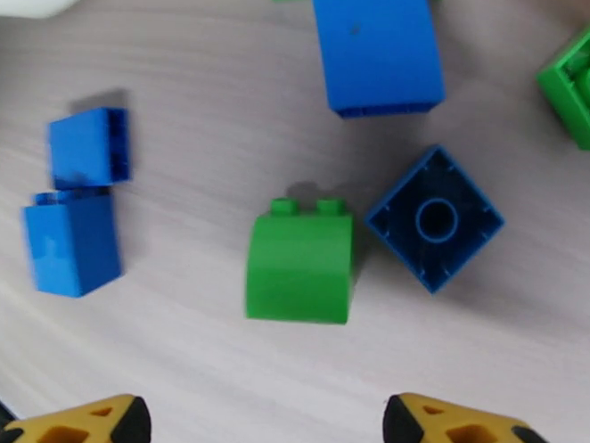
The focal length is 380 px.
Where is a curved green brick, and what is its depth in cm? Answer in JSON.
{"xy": [301, 264], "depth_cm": 10.7}
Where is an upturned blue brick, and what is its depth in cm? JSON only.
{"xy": [434, 217], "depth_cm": 10.6}
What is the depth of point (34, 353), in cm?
20.3
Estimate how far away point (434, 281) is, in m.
0.104
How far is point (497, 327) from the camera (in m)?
0.119
